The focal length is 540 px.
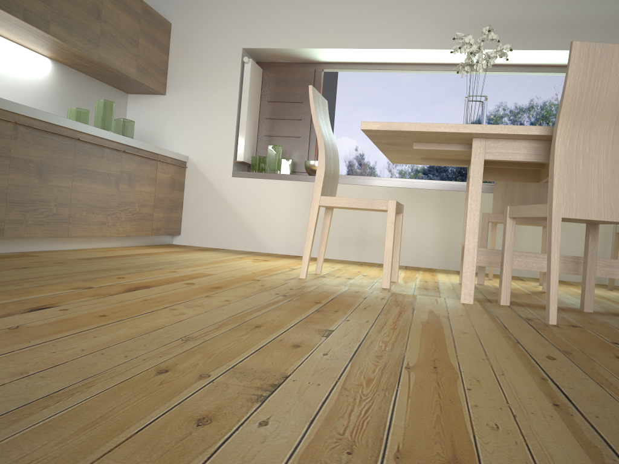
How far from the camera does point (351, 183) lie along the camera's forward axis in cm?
450

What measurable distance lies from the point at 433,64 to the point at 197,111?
2154 millimetres

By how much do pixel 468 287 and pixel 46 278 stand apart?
1720 millimetres

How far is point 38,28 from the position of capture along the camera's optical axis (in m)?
3.28

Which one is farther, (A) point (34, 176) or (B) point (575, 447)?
(A) point (34, 176)

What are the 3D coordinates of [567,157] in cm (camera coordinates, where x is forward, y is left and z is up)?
(198, -95, 22)

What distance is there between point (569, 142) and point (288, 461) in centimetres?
174

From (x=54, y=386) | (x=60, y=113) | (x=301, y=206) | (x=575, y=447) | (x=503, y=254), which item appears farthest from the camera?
(x=301, y=206)

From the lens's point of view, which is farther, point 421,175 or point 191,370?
point 421,175

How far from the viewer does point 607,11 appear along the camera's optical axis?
4.11 meters

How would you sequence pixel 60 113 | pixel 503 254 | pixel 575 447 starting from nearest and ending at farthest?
1. pixel 575 447
2. pixel 503 254
3. pixel 60 113

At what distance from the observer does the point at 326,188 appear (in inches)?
114

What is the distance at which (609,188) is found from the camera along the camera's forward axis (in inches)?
77.4

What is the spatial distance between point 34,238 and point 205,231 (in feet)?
5.82

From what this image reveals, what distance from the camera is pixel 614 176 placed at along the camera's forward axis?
6.46ft

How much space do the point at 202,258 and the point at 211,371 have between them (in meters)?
2.56

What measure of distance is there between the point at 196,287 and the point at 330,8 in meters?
3.25

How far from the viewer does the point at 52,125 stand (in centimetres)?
310

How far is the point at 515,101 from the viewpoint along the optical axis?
4.64 m

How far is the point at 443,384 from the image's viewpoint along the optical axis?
1059mm

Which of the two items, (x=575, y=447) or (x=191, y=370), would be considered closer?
(x=575, y=447)

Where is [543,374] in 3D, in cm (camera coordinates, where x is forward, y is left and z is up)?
(120, -52, -36)

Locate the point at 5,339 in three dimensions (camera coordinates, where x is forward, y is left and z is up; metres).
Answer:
(1.14, 0.65, -0.26)
